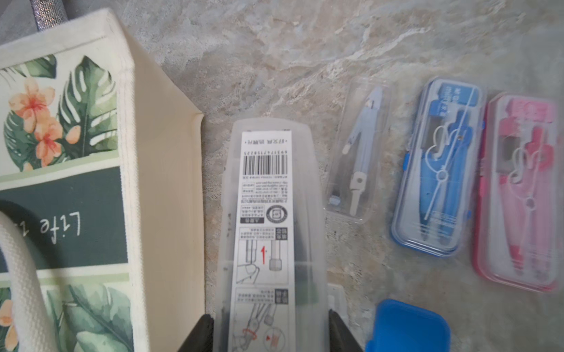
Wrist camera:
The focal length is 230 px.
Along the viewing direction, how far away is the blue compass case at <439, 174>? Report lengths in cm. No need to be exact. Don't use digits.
Twenty-one centimetres.

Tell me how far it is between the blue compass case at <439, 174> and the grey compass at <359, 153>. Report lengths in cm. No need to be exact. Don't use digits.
Seven centimetres.

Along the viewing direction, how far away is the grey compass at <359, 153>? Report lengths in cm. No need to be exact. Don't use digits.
Twenty-four centimetres.

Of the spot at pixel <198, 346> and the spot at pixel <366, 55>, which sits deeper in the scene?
The spot at pixel <366, 55>.

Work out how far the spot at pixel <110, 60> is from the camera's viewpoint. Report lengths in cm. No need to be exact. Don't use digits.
Sixteen centimetres.

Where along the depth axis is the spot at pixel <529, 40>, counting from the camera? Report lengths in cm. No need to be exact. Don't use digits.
Twenty-six centimetres.

